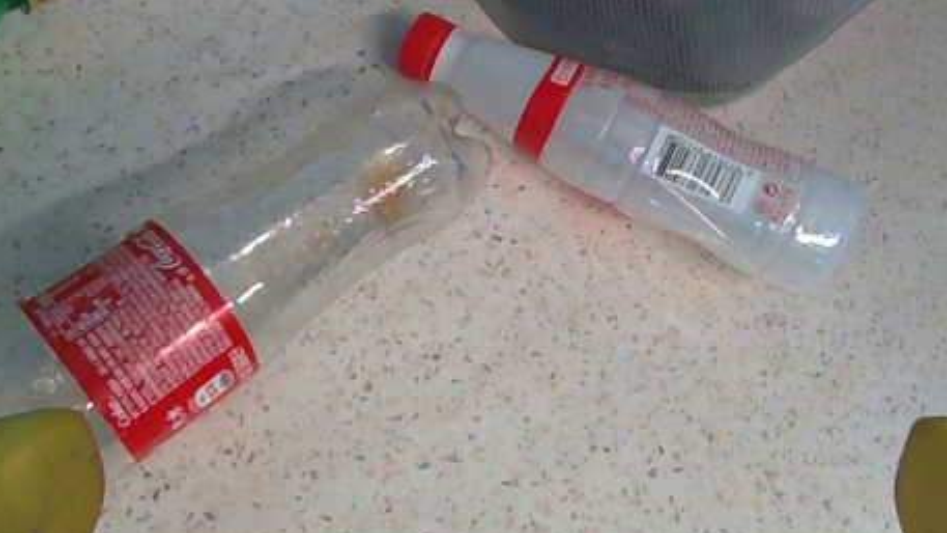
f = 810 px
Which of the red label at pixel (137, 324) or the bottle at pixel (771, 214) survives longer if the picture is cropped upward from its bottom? The bottle.
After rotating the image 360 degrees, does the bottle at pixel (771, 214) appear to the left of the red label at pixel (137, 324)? No.
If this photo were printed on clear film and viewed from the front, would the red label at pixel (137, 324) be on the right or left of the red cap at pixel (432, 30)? Left.
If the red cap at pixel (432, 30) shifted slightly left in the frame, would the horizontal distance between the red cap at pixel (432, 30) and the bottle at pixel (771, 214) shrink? No.
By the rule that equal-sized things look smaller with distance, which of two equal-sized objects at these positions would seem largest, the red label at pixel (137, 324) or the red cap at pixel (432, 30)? The red label.
